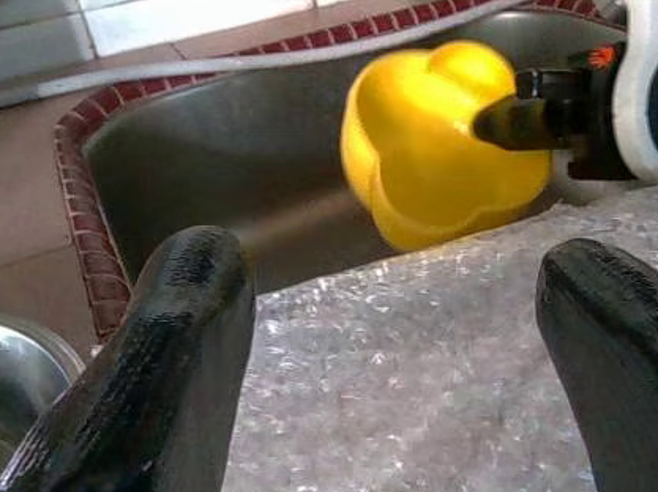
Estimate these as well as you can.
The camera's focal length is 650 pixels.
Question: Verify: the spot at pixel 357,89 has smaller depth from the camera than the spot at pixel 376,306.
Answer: Nope

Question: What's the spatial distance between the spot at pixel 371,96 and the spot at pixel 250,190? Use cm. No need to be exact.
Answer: 19 centimetres

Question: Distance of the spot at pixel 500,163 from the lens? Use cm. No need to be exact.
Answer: 32 centimetres

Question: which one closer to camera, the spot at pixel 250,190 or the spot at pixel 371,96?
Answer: The spot at pixel 371,96

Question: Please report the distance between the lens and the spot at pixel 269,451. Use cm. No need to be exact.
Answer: 15 centimetres

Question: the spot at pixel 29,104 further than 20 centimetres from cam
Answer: Yep

